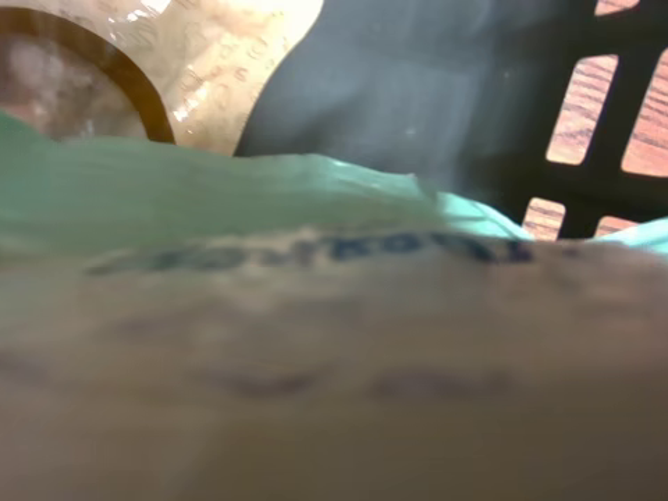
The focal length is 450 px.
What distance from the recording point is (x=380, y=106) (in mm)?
135

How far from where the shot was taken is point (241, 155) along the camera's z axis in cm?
12.8

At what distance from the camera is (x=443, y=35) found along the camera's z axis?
0.434ft

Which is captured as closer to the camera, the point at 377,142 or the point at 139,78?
the point at 139,78

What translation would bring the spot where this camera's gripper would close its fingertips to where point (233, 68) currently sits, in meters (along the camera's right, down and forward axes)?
(-0.017, -0.081, 0.019)

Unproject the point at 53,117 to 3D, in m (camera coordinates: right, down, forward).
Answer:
(-0.067, -0.032, 0.102)

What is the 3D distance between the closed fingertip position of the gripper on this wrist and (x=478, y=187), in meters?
0.09

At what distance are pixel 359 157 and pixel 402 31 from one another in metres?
0.04

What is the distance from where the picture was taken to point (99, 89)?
0.10 meters

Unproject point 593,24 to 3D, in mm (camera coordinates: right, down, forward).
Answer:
(63, -55, 116)

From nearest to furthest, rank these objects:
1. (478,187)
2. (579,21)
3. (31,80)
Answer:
(31,80) < (579,21) < (478,187)

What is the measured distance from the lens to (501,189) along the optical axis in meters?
0.14

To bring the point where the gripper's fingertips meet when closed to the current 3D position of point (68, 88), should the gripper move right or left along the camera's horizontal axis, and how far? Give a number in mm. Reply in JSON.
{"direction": "left", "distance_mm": 53}

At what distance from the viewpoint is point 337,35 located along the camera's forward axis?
126mm

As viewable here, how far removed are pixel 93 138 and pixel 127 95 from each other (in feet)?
0.04

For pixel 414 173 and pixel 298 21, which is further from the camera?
pixel 414 173

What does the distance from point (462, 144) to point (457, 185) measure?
1.3cm

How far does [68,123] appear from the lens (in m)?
0.10

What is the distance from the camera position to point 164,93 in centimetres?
10.9

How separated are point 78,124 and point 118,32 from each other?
24mm

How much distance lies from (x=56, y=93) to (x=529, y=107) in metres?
0.12

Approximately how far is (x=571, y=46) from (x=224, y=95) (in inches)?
3.54

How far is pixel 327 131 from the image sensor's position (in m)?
0.13

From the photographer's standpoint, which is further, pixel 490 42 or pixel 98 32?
pixel 490 42

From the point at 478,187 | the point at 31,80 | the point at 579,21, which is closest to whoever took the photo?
the point at 31,80

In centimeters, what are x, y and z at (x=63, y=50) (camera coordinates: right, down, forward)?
(-6.1, -4.5, 9.7)
